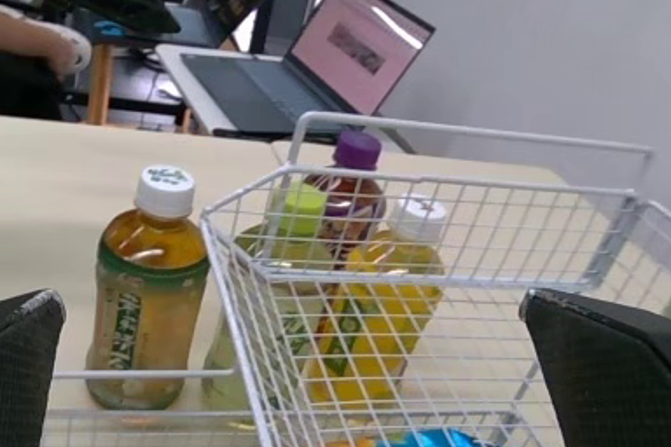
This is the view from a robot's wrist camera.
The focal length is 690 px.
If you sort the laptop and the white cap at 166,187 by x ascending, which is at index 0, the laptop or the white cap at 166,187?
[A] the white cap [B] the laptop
A
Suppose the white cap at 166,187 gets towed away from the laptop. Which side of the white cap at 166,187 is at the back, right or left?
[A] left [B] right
B
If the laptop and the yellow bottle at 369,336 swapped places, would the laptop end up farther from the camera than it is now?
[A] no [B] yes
A
